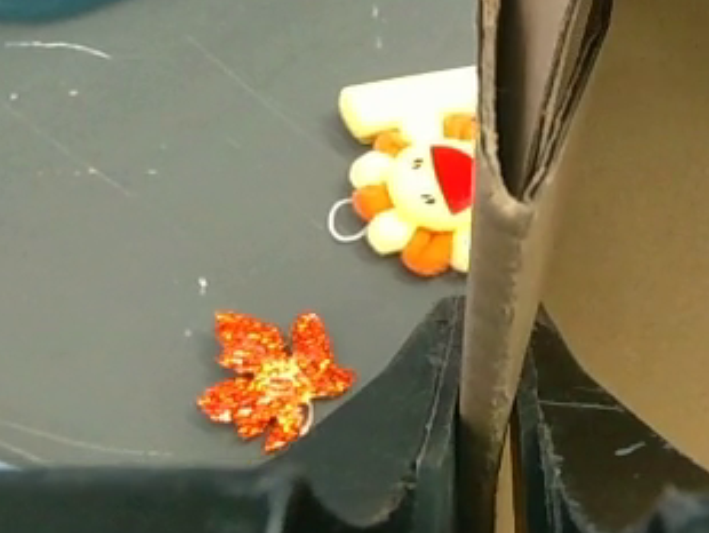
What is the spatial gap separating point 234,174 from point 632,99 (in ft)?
0.70

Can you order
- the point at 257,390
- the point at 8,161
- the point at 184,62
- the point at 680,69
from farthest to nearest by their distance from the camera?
the point at 184,62 > the point at 8,161 > the point at 257,390 > the point at 680,69

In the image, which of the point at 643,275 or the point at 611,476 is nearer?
the point at 611,476

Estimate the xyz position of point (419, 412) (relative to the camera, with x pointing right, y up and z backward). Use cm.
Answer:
(0.7, -1.6, -9.7)

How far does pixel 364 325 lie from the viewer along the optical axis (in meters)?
0.30

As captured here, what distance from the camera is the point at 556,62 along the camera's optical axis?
0.07m

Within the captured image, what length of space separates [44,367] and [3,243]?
52 millimetres

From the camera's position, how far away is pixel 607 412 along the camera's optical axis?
9.4 cm

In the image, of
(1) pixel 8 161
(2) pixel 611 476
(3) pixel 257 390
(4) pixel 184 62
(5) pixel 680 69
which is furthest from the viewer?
(4) pixel 184 62

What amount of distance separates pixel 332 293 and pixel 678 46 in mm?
184

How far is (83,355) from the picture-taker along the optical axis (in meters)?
0.29

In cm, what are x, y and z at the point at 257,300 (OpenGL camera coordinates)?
(-3.1, -1.1, -30.6)

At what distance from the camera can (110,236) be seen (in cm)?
31.9

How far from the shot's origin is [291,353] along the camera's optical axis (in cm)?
29.1

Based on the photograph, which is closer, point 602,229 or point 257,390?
point 602,229

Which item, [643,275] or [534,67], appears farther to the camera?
[643,275]

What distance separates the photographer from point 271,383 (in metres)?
0.28

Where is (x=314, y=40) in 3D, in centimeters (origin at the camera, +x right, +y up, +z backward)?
(-1.7, 9.8, -38.8)

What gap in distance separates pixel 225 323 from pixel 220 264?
1.34 inches

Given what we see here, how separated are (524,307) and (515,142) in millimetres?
17

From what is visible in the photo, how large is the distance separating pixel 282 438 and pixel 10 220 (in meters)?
0.12

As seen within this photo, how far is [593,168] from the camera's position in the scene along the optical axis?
150mm

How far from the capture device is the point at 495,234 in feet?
0.24
